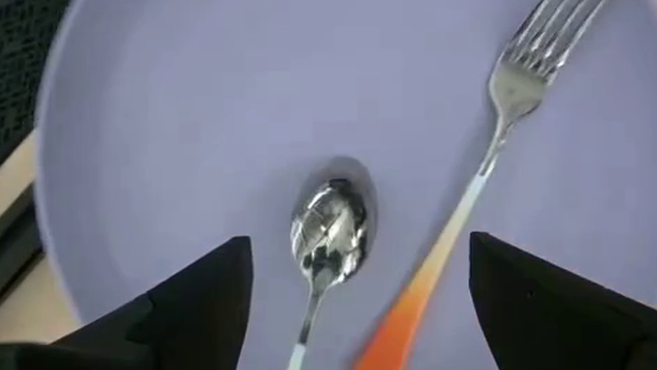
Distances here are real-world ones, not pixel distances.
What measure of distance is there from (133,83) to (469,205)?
0.157 m

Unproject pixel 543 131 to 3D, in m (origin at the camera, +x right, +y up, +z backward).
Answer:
(0.098, 0.024, -0.207)

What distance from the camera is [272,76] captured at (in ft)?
0.682

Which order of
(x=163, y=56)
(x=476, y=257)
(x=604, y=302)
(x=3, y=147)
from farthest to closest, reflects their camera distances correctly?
1. (x=3, y=147)
2. (x=163, y=56)
3. (x=476, y=257)
4. (x=604, y=302)

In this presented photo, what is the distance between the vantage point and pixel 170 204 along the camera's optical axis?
212mm

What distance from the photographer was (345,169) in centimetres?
21.2

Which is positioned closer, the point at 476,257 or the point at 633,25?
the point at 476,257

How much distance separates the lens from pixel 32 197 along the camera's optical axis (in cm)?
20.5

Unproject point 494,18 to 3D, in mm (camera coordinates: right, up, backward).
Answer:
(77, 77, -210)

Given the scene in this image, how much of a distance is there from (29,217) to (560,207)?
9.58 inches

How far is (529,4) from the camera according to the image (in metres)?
0.207

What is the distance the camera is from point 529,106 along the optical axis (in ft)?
0.684

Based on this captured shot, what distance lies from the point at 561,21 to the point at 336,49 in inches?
3.99

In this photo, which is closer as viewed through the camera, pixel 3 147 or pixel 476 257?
pixel 476 257

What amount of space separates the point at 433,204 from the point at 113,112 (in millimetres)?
147

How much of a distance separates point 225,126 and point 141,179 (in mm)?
45

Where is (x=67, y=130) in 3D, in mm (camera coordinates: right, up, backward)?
(-108, 23, -183)

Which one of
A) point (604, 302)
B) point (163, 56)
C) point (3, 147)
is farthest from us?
point (3, 147)

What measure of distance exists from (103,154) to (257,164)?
68mm

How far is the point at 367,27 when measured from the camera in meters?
0.211

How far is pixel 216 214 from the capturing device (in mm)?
213

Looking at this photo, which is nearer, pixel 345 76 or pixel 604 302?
pixel 604 302

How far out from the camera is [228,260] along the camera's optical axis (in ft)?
0.294
